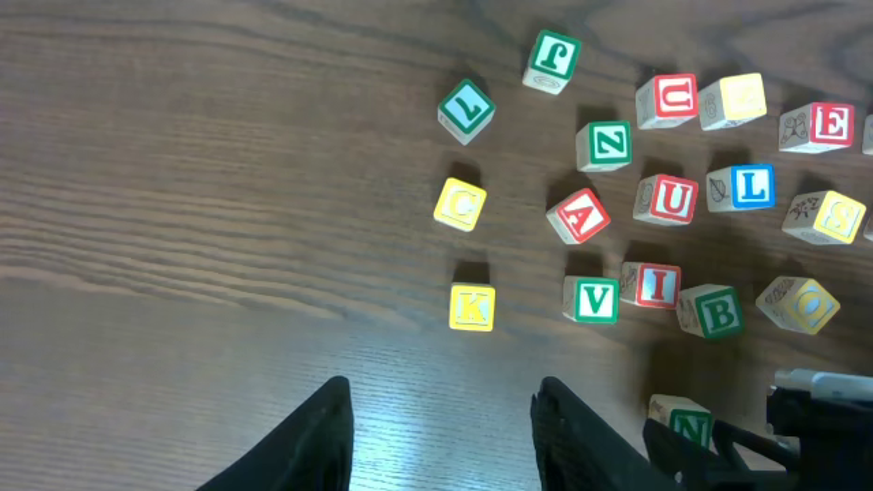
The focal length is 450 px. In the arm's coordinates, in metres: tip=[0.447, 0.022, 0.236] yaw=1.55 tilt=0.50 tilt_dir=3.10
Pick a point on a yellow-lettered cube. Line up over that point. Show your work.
Yellow-lettered cube: pixel (461, 197)
Spot straight below the gripper: (432, 305)
Gap right in the picture ≈ 0.018 m
Gap up in the picture ≈ 0.077 m
Picture right, in the arm's axes = (cos(yaw), sin(yaw)) = (cos(1.55), sin(1.55)) = (0.021, 1.000)
Picture up, in the arm's axes = (-sin(yaw), cos(yaw)) = (-1.000, 0.021)
Move = gap right × picture right + gap up × picture up = 0.018 × (0.021, 1.000) + 0.077 × (-1.000, 0.021) = (-0.077, 0.020) m
Target = tip + move = (0.447, 0.022) + (-0.077, 0.020) = (0.370, 0.042) m
Distance to move = √((-0.077)² + 0.020²) = 0.080 m
Lined up before moving (within 0.02 m)? 0.080 ≥ 0.02, so no
